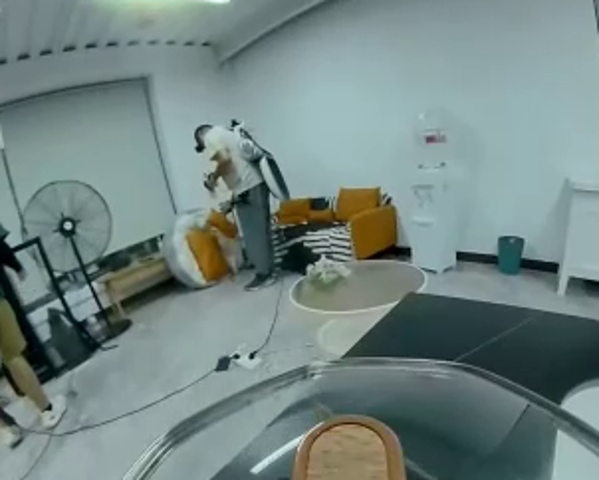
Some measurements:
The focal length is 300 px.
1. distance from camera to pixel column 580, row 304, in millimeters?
1415 millimeters
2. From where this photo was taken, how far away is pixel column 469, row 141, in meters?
2.306 meters
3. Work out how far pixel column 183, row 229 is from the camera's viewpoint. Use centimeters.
341.3 centimeters
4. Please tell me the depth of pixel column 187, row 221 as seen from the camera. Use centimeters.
345.8 centimeters
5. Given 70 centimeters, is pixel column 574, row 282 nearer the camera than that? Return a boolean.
False
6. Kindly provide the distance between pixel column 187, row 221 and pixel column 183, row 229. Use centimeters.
10.4 centimeters
